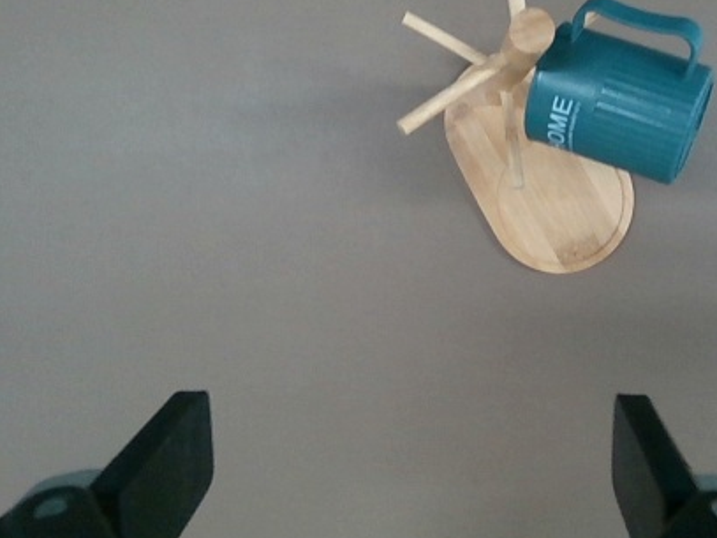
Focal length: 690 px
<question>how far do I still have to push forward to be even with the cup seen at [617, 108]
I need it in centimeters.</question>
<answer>24.2</answer>
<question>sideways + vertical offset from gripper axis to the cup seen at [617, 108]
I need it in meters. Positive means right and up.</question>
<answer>(0.105, 0.081)</answer>
